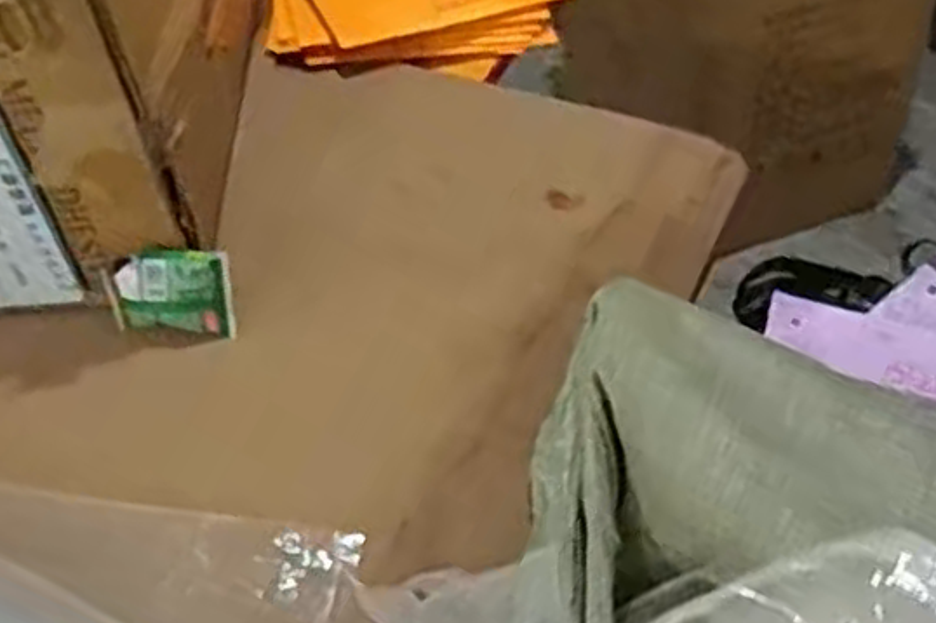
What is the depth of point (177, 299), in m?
0.680
